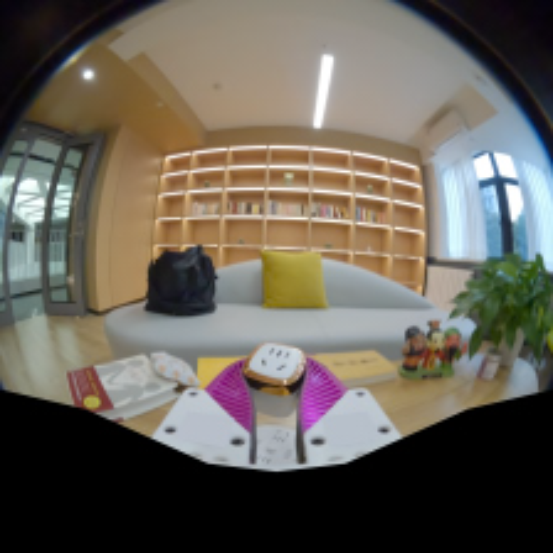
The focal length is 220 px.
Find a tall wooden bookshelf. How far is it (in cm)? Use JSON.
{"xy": [364, 211], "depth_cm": 272.2}
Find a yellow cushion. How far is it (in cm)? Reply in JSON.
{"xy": [290, 280], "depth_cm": 128.7}
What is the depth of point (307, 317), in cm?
111.3
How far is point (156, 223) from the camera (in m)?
2.610
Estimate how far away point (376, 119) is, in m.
1.982
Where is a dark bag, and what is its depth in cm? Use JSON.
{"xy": [178, 282], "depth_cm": 92.2}
